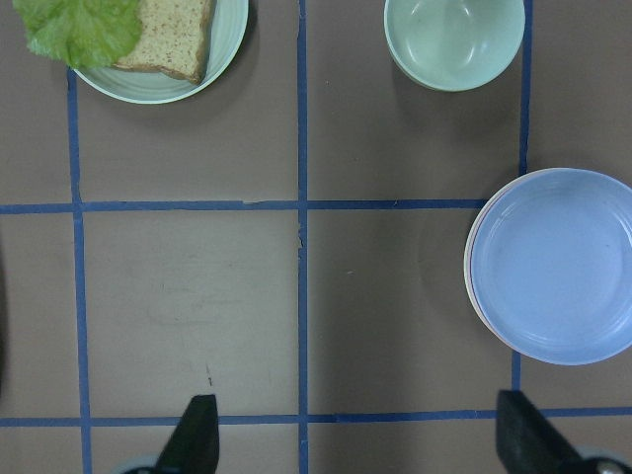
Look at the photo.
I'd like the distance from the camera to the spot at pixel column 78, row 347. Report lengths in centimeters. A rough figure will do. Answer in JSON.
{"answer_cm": 51}
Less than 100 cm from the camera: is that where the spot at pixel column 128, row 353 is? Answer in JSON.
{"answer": true}
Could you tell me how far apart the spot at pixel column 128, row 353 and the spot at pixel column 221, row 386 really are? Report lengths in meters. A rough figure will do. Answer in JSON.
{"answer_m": 0.11}
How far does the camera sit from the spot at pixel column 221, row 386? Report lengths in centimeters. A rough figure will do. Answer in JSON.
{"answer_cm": 52}
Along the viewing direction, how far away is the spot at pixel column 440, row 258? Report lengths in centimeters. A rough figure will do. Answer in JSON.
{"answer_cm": 51}
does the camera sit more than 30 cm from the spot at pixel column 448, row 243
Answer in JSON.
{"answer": true}
